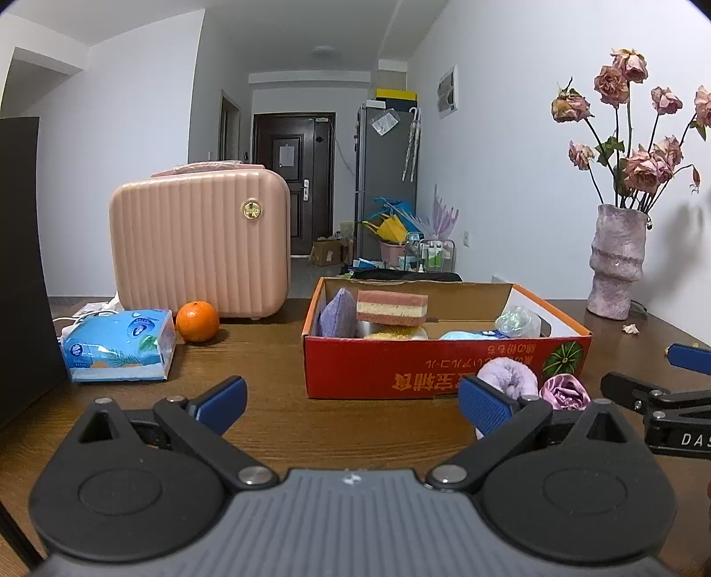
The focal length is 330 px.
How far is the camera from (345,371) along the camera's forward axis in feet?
1.022

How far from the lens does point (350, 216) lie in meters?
4.699

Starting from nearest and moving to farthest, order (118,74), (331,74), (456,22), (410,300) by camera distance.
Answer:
1. (410,300)
2. (456,22)
3. (118,74)
4. (331,74)

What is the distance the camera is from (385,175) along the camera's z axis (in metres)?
2.890

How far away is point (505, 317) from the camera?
426 millimetres

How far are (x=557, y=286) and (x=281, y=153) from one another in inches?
165.66

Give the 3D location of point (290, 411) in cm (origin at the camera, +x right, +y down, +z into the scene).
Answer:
(-6.1, 11.0, 30.3)

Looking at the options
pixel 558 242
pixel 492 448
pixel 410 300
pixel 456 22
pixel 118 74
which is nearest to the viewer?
pixel 492 448

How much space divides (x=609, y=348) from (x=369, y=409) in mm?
427

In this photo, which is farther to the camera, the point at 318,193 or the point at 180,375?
the point at 318,193

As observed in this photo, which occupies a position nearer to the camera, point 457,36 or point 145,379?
point 145,379

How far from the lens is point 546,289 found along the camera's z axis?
3.694 feet

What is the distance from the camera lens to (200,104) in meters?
2.311

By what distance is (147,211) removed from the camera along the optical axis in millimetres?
425

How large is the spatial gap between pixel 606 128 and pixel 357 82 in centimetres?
400.1

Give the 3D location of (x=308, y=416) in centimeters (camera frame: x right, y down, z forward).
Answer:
(-4.3, 11.2, 29.8)

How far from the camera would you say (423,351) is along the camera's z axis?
0.305 metres

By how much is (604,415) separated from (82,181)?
3.452 meters

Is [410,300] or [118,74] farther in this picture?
[118,74]

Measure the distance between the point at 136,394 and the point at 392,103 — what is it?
10.386ft

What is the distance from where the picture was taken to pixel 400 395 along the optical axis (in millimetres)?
322

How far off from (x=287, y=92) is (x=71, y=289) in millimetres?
3712

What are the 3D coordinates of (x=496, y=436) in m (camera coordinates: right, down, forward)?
(0.036, 0.035, 0.073)
